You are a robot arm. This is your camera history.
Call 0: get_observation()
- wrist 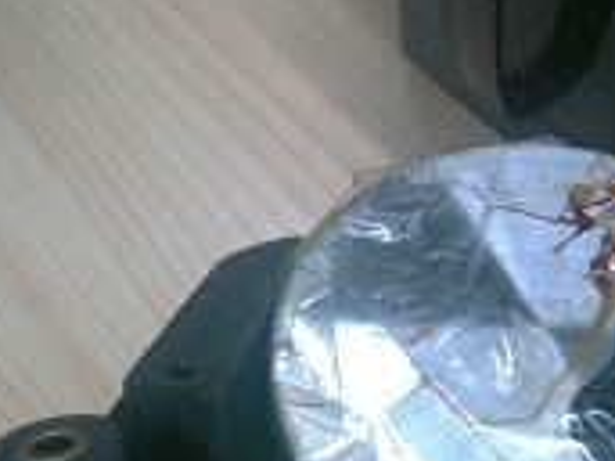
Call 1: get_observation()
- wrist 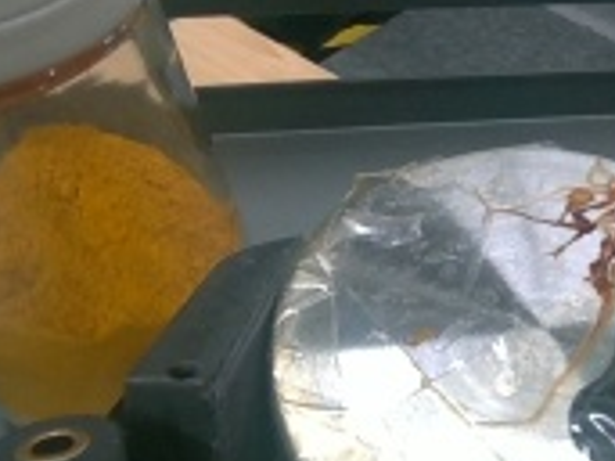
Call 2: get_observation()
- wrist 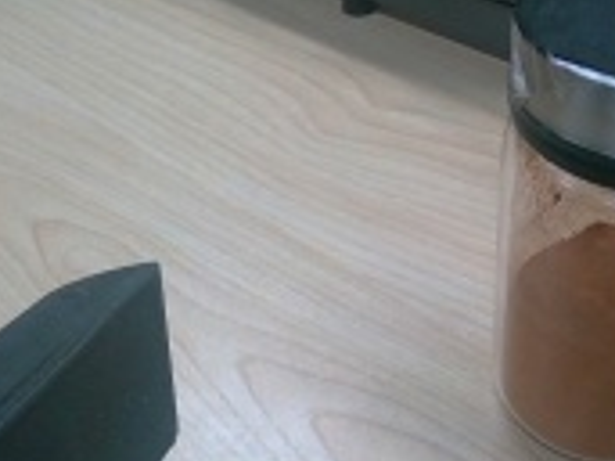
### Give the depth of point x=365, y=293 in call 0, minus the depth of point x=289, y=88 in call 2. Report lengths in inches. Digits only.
-10

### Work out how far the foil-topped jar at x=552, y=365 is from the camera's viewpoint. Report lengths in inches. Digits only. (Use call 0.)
3

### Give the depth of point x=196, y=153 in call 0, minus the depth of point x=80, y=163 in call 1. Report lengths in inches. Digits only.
7

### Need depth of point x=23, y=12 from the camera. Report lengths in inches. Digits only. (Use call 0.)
15

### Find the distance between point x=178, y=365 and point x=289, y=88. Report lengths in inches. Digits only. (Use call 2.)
6

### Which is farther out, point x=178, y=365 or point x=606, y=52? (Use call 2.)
point x=178, y=365

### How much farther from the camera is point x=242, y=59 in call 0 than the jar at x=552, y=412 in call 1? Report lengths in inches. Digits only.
11

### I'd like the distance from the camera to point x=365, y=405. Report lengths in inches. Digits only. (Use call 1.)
3

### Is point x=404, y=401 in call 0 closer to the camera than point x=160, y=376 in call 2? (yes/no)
Yes.

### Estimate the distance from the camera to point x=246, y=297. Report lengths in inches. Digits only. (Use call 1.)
3

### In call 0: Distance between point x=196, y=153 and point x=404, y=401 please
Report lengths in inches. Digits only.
10

